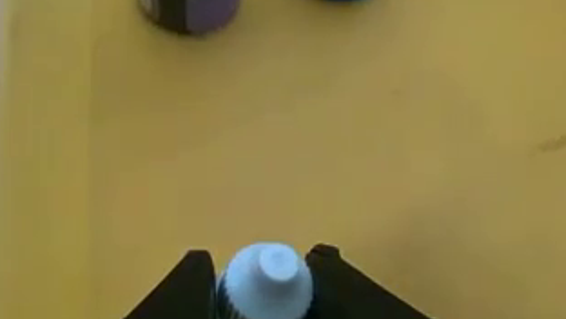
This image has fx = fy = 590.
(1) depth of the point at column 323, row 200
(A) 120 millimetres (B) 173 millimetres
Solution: B
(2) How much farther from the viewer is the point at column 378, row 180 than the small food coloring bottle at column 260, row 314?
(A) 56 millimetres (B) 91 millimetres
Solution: B
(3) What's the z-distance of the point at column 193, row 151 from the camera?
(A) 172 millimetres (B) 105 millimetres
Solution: A
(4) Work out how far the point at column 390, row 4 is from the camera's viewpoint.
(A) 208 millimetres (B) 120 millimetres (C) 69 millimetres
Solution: A
